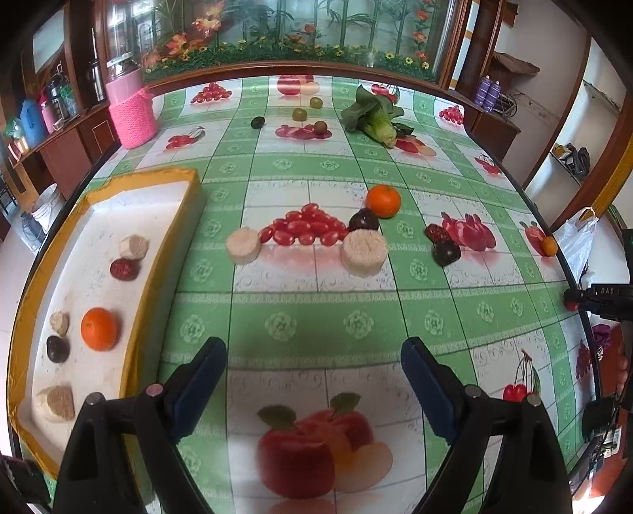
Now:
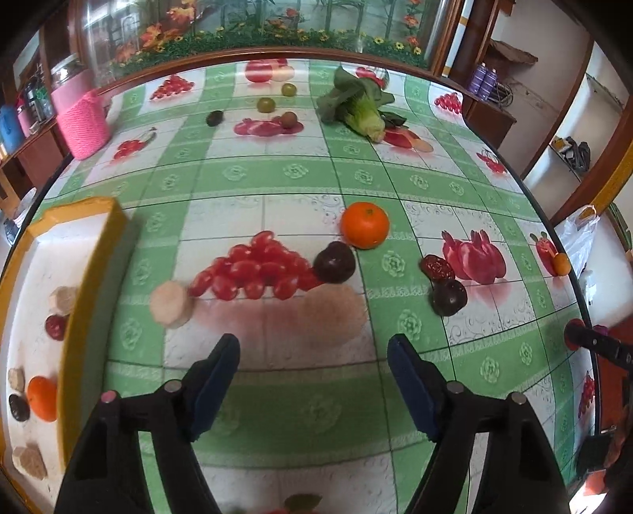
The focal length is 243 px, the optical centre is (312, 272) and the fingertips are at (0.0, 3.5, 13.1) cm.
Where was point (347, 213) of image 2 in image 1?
[370, 192]
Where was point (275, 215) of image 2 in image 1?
[317, 194]
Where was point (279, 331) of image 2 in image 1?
[325, 267]
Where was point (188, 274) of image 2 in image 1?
[253, 229]
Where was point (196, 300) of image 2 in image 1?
[262, 245]
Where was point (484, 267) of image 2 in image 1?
[476, 239]
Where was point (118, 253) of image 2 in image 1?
[193, 212]
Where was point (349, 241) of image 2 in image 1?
[373, 211]
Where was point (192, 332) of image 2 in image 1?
[258, 267]
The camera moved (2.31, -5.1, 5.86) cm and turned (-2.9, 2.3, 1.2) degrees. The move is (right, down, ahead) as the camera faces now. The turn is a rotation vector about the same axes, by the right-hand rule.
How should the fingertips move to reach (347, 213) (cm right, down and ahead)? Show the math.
Match in image 1: (370, 192)
Lens distortion: too large to triangulate
Estimated depth ≈ 16.5 cm
Right of the camera = (x - centre x) * depth / focal length = (347 - 312) * 16.5 / 243 = 2.4 cm
Down from the camera = (y - centre y) * depth / focal length = (213 - 272) * 16.5 / 243 = -4.0 cm
From the fingertips = (right, down, depth) - fingertips = (2.4, -4.0, 16.5) - (0.0, 3.5, 13.1) = (2.4, -7.5, 3.4) cm
Would the fingertips close on that exact spot? no
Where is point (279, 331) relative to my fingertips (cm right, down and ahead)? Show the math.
Match in image 1: (325, 267)
Lens distortion: small
Without the rotation = (325, 267) rotated by (2.9, -2.3, -1.2) degrees = (315, 255)
Shift in y = 255 - 331 = -76 px
Pixels from centre = 255 - 272 = -17 px
Depth = (focal length * move down - pixels from centre * move ahead) / shift = (243 * (-5.1) - (-17) * 5.86) / (-76) = (-1239.3 - (-99.62)) / (-76) = -1139.68 / (-76) = 15.0 cm
Right of the camera ≈ -2.1 cm
Down from the camera ≈ 3.8 cm
From the fingertips = (right, down, depth) - fingertips = (-2.1, 3.8, 15.0) - (0.0, 3.5, 13.1) = (-2.1, 0.3, 1.9) cm
Would the fingertips close on that exact spot? no
